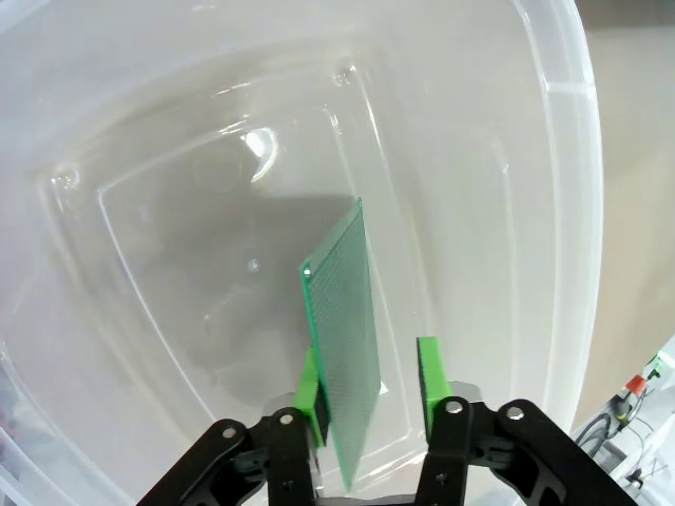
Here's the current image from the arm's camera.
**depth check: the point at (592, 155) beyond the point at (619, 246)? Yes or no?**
No.

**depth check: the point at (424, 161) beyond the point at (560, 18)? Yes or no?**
Yes.

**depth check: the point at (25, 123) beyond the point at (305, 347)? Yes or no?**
No.

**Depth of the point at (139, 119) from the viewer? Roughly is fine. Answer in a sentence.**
The camera is separated from the point at (139, 119) by 0.14 m.

